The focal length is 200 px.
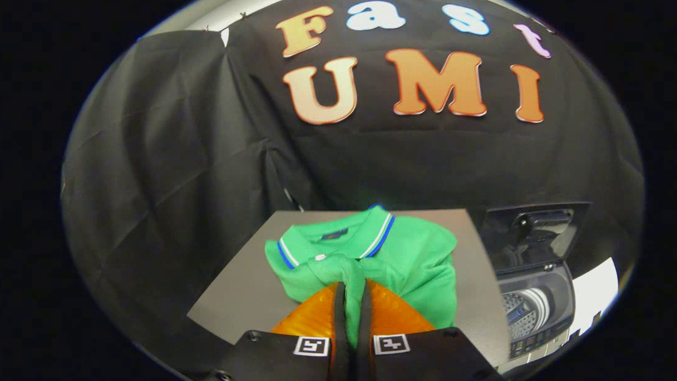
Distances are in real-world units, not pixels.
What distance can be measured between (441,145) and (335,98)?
0.483m

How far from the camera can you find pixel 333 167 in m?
0.904

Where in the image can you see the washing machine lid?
[536,229]

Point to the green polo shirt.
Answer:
(379, 262)

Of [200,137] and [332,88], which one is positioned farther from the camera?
[332,88]

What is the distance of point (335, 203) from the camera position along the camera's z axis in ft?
3.372

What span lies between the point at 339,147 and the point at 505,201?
89.0cm

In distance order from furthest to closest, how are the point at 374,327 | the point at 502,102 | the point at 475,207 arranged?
the point at 475,207, the point at 502,102, the point at 374,327

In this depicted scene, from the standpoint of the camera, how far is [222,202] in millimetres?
693

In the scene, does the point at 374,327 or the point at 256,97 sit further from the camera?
the point at 256,97

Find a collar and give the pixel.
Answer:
(354, 232)

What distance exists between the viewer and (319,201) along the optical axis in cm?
105.2

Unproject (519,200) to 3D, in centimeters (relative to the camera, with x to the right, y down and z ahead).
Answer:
(95.2, 4.6, 71.8)

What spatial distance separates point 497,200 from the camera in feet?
2.477

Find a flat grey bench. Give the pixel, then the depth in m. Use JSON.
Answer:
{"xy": [243, 288], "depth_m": 0.272}

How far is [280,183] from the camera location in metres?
0.958

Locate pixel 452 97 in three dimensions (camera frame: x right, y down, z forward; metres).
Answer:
(0.433, -0.426, 0.594)

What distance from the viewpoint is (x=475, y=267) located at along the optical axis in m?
0.220

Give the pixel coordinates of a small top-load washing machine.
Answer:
(536, 306)

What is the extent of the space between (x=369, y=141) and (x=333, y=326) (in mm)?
790

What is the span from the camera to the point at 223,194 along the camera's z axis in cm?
69.5

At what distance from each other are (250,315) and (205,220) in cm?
54.8
